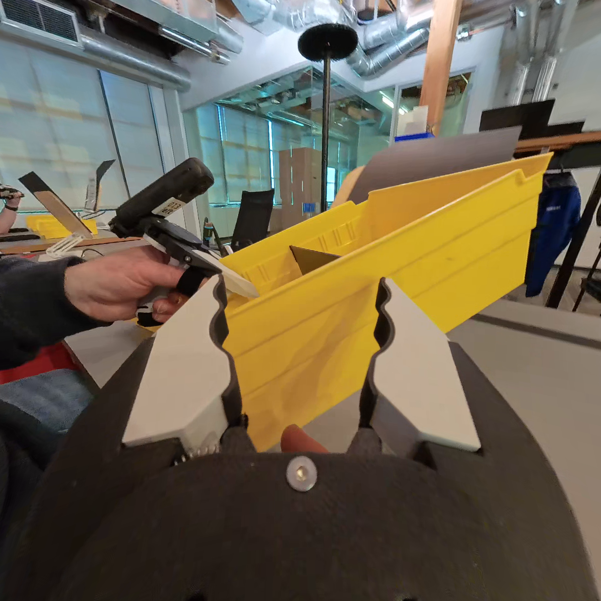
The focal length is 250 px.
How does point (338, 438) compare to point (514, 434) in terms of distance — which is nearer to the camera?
point (514, 434)

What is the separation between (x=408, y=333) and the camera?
91mm

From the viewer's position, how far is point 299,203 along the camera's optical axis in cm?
409.2

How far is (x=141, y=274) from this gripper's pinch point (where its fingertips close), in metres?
0.205

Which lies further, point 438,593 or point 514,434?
point 514,434

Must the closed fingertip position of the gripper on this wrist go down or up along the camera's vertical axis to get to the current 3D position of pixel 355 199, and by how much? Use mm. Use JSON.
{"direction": "up", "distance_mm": 216}

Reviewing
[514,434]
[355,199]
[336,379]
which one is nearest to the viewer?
[514,434]

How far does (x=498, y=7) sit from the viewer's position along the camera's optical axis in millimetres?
2184

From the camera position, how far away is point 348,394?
0.177 m

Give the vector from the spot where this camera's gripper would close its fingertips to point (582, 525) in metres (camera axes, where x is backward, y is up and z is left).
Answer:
(-0.047, -0.193, -0.223)

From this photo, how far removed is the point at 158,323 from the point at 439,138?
0.738 meters

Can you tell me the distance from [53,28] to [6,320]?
4808mm

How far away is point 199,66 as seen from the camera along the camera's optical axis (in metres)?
3.983

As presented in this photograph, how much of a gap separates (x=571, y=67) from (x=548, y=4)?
0.957 meters

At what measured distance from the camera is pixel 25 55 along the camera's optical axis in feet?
10.991

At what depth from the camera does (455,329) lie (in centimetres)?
50.6

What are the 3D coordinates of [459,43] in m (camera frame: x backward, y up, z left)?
(-3.009, 3.064, -1.895)

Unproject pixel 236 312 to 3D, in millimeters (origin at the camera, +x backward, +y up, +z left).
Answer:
(-127, -6, 32)

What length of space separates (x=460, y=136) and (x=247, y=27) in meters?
4.267

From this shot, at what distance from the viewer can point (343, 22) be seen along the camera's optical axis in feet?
8.638

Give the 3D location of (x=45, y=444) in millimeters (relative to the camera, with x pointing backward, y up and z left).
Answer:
(-242, -139, 245)

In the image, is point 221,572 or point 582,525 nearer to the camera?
point 221,572

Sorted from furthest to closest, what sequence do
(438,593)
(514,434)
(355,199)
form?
(355,199) → (514,434) → (438,593)

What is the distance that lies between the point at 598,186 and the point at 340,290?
2.127 m

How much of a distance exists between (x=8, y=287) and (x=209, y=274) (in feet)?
0.620

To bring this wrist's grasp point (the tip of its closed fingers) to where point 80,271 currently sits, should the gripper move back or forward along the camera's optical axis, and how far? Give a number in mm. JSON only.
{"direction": "forward", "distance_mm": 112}

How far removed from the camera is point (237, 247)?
164.5cm
